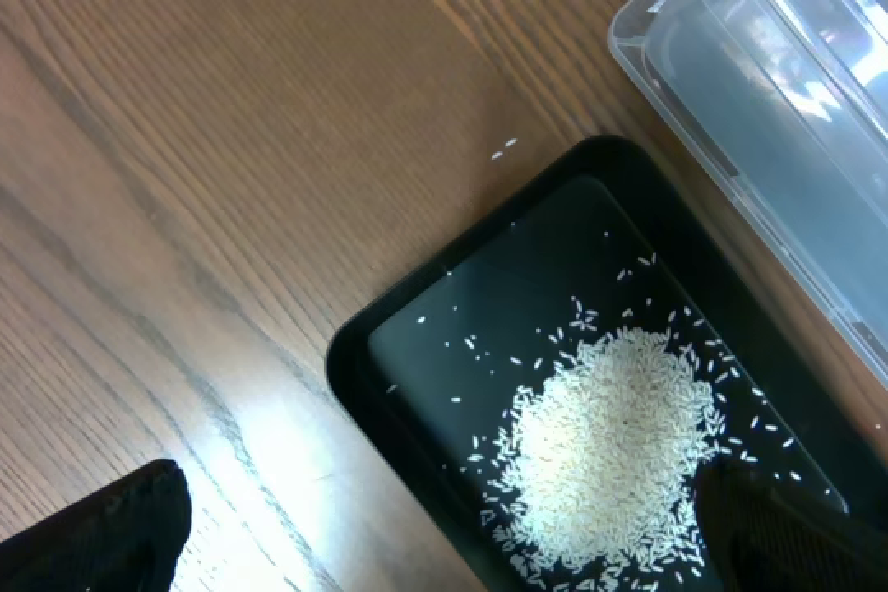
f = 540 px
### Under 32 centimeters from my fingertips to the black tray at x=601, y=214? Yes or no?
yes

